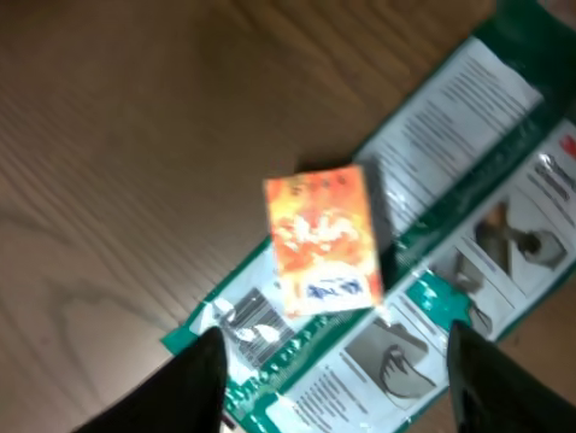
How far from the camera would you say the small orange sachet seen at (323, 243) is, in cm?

20.8 cm

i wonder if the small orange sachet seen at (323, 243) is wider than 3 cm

yes

